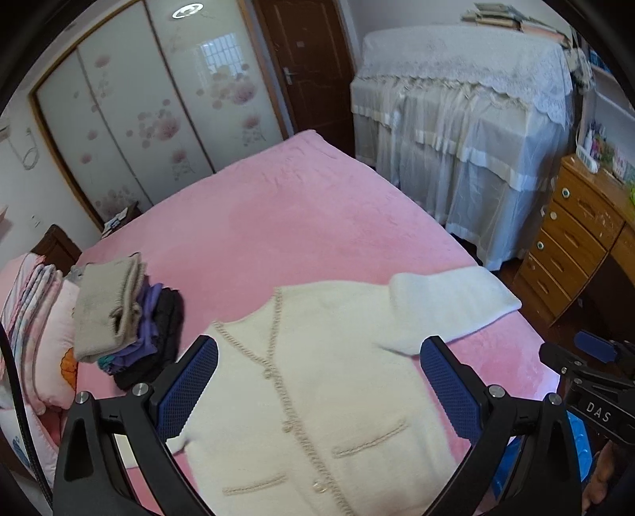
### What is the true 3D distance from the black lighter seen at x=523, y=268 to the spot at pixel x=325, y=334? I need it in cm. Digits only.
not in frame

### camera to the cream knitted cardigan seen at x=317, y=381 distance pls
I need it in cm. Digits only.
46

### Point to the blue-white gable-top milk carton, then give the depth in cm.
blue-white gable-top milk carton not found

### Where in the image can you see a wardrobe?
x=139, y=111

